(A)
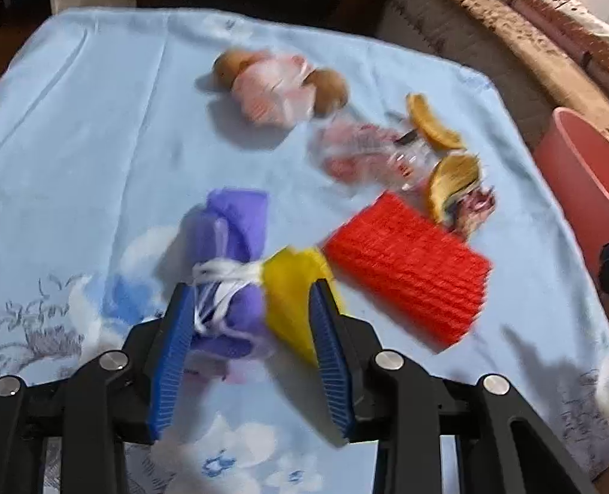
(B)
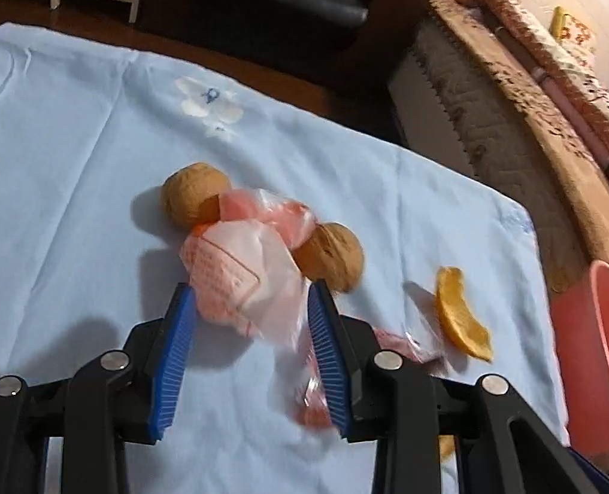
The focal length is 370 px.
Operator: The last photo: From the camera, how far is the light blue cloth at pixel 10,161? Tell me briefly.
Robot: Maybe 15.2 centimetres.
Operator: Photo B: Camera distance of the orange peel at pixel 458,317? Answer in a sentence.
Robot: The camera is 22.1 centimetres from the orange peel at pixel 458,317.
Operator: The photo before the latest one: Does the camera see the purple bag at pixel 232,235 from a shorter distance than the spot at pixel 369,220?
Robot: yes
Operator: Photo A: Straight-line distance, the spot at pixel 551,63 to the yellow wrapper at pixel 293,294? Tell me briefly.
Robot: Estimated: 81.0 centimetres.
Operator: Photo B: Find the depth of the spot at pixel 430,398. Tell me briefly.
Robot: Close to 7.1 centimetres.
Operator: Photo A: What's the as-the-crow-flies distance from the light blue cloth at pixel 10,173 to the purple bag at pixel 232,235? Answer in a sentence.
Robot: They're about 15.6 centimetres apart.
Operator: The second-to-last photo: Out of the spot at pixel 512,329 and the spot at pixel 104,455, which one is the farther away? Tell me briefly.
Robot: Looks like the spot at pixel 512,329.
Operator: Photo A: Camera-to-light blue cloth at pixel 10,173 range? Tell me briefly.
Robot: About 17.7 centimetres.
